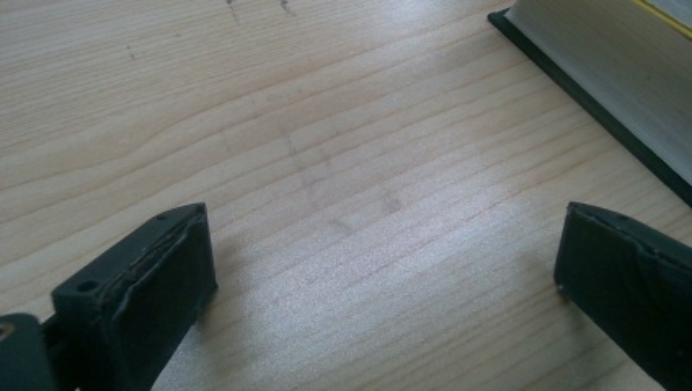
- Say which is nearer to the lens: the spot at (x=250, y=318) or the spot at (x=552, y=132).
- The spot at (x=250, y=318).
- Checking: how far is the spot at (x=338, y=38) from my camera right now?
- 139 millimetres.
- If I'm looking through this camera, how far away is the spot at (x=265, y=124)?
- 120 millimetres.
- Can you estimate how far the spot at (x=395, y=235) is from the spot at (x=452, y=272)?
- 19 millimetres.
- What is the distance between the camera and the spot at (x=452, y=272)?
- 98 millimetres.
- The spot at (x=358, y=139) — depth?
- 117 millimetres.
